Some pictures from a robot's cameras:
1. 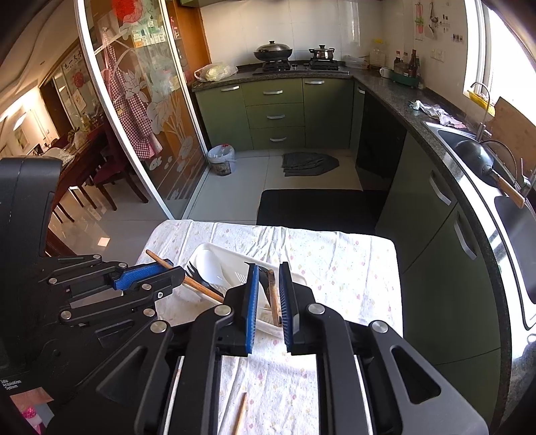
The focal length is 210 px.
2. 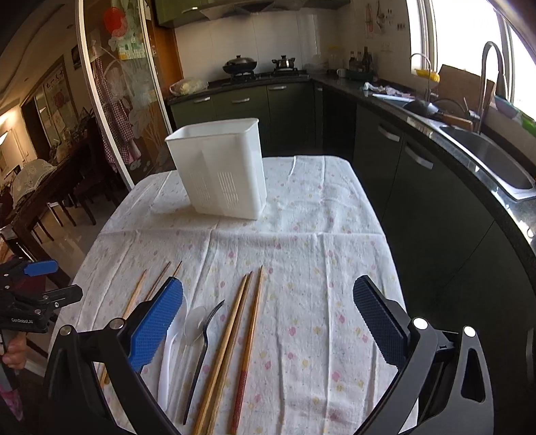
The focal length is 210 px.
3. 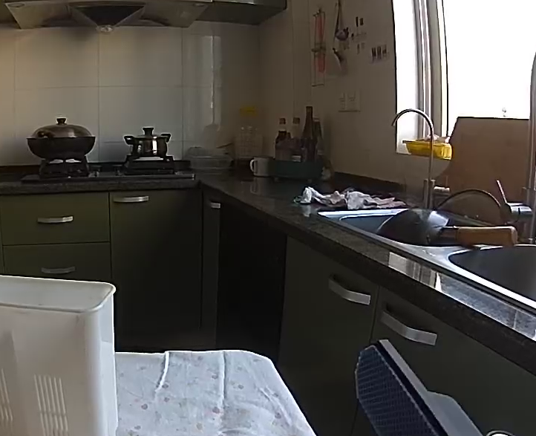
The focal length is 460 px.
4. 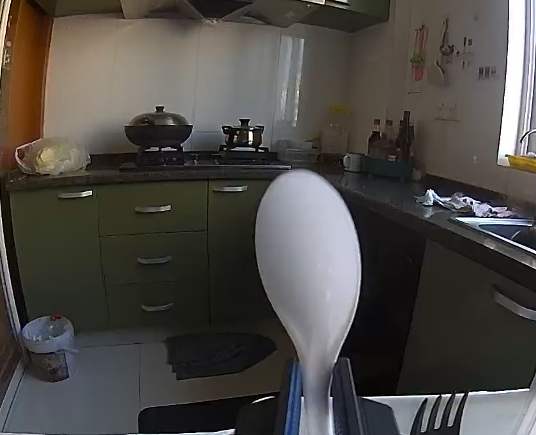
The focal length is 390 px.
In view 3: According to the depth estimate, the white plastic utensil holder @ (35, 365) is 31 cm from the camera.
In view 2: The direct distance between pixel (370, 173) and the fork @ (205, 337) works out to 90 cm.
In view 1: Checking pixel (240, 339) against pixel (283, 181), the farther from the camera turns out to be pixel (283, 181).
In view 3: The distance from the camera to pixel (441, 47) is 151 cm.
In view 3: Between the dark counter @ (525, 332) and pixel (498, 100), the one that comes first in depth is the dark counter @ (525, 332).
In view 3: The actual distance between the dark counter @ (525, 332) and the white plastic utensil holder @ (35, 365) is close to 51 cm.
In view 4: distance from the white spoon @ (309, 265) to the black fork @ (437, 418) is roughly 9 cm
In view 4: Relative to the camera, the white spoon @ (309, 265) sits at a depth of 12 cm.
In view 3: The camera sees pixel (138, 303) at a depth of 197 cm.
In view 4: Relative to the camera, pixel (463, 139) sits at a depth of 148 cm.
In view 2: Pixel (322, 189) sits 40 cm from the camera.
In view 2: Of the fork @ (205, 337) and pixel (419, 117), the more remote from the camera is pixel (419, 117).
